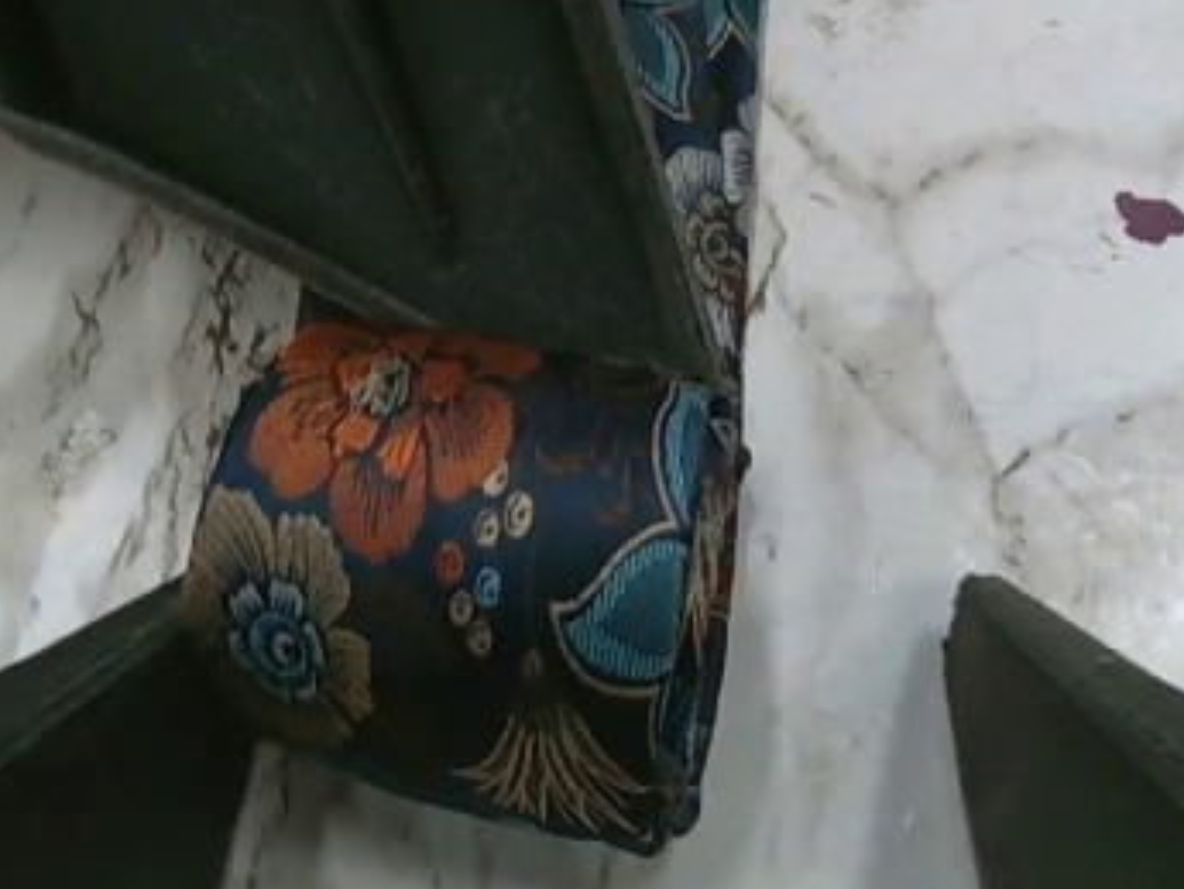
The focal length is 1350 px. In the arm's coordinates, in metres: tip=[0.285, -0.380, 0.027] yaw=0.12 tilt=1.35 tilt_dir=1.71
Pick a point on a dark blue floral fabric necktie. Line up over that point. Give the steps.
Dark blue floral fabric necktie: pixel (465, 540)
Going straight down, the gripper lands at: (606, 637)
Error right in the image: about -0.006 m
Error up in the image: about -0.007 m, ignoring height (the point only appears above the landing spot because of the viewpoint)
Image right, in the arm's axes = (cos(yaw), sin(yaw)) = (cos(0.12), sin(0.12)) = (0.993, 0.120)
Image up, in the arm's axes = (-sin(yaw), cos(yaw)) = (-0.120, 0.993)
Move = error right * image right + error up * image up = -0.006 * (0.993, 0.120) + (-0.007) * (-0.120, 0.993) = (-0.005, -0.008) m
Target = tip + move = (0.285, -0.380) + (-0.005, -0.008) = (0.280, -0.388) m
Distance to move = sqrt((-0.005)^2 + (-0.008)^2) = 0.009 m
Lined up already (within 0.02 m)? 0.009 < 0.02, so yes
